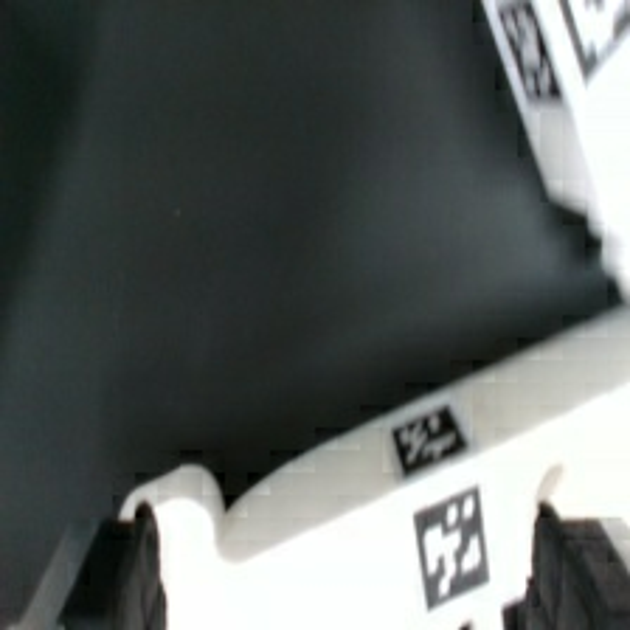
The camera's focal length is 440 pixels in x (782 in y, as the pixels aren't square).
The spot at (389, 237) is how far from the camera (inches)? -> ~5.9 in
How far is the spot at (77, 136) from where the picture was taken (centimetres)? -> ~14.1 cm
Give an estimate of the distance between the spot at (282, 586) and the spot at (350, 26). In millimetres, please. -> ~99 mm
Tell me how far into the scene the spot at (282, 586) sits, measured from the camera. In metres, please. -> ~0.133 m
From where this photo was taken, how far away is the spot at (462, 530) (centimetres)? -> ~13.2 cm
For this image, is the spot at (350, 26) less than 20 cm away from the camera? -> yep
